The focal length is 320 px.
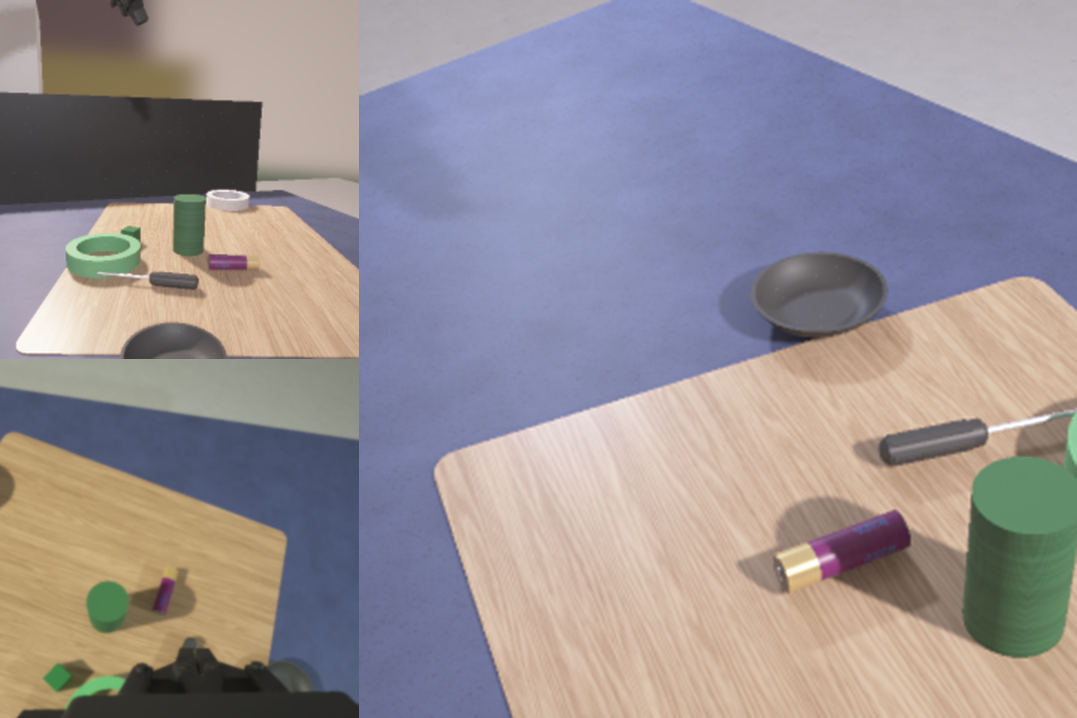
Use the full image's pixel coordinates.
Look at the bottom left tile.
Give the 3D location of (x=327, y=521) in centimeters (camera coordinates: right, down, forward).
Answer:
(28.4, -3.1, 61.2)

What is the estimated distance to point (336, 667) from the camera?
490mm

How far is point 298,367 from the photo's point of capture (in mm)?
2407

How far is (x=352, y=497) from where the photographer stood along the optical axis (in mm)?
653

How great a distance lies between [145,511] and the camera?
1.754 ft

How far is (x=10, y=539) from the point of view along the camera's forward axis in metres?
0.466

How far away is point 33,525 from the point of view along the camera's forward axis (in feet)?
1.584

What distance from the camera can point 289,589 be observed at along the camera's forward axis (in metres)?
0.531

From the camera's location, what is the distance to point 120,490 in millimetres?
542

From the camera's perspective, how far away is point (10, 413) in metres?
0.564
